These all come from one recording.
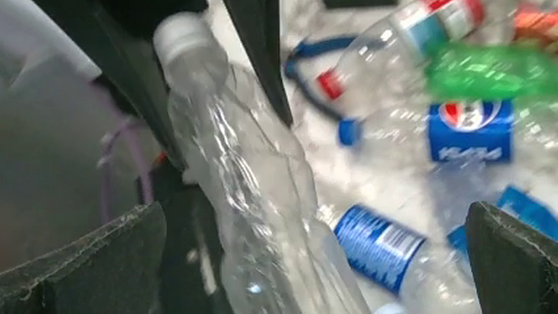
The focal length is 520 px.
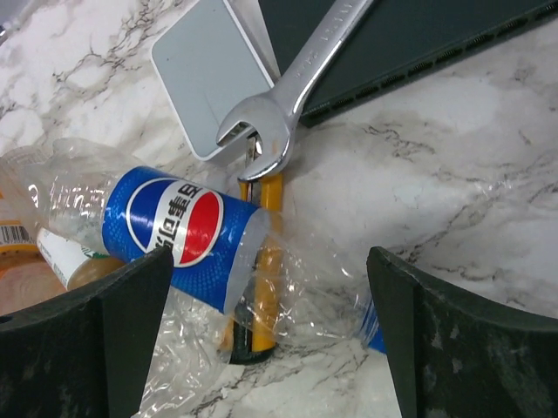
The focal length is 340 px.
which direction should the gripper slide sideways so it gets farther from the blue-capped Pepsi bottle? right
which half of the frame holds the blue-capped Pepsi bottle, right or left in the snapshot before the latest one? right
